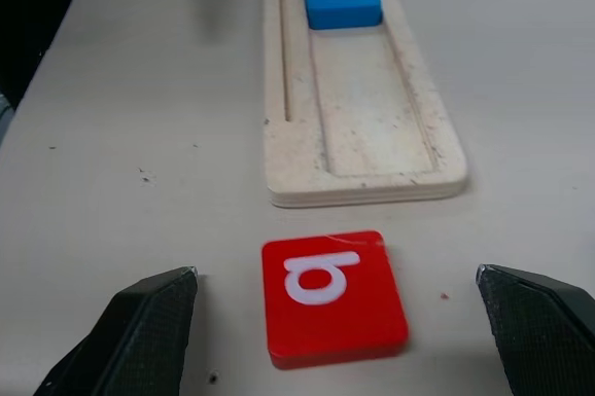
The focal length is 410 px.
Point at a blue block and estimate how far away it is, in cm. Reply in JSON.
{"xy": [333, 9], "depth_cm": 16.8}
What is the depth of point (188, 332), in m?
0.10
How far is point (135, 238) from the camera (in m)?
0.11
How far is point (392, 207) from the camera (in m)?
0.12
